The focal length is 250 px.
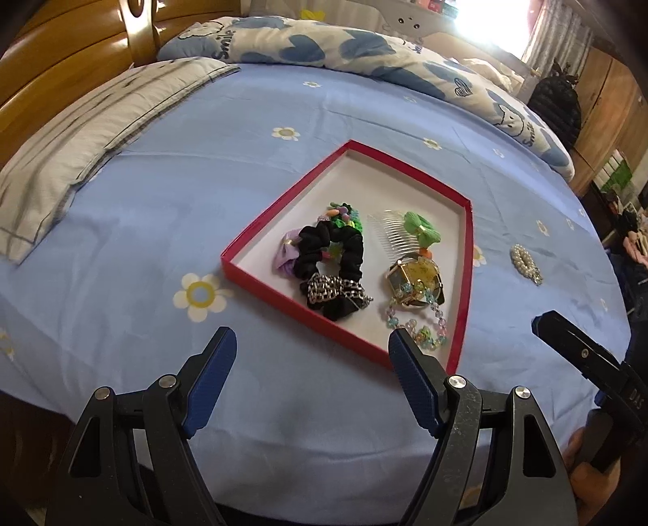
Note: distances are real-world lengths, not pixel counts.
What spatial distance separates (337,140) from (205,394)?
41.2 cm

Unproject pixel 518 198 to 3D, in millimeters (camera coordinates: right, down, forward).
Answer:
(490, -162, 427)

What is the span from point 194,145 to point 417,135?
453 mm

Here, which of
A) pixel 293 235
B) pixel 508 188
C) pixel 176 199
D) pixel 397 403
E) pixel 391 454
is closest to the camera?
pixel 391 454

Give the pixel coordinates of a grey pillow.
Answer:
(93, 133)

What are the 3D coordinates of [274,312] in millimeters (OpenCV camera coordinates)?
(-31, 38, 199)

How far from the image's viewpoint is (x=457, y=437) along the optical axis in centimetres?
4.8

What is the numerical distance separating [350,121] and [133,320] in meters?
0.484

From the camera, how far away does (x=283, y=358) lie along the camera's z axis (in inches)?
7.08

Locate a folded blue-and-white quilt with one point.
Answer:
[324, 49]

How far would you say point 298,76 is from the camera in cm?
57.4

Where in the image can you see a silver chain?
(335, 288)

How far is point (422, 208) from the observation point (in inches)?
12.66

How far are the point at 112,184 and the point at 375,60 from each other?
2.814 feet

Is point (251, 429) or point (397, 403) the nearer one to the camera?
point (251, 429)

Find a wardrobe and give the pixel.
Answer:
(612, 93)

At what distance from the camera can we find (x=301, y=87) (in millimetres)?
517

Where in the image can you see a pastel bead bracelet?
[425,331]

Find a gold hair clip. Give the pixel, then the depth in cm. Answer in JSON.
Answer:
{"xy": [414, 284], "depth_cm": 20.6}

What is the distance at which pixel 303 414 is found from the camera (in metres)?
0.158

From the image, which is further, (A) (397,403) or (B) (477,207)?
(B) (477,207)

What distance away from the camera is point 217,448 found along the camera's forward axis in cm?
13.3

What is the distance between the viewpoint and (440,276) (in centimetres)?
23.5
